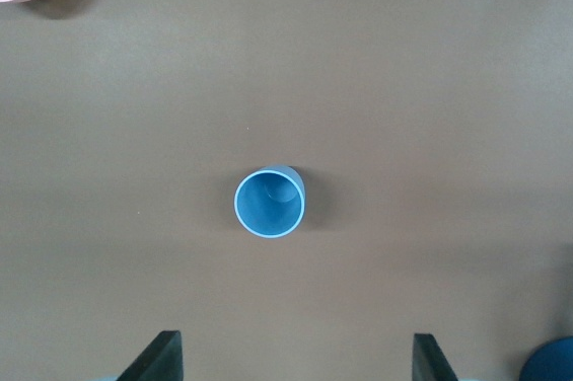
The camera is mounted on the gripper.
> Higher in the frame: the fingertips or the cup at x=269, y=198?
the cup at x=269, y=198
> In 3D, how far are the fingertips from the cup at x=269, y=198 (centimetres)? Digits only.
38
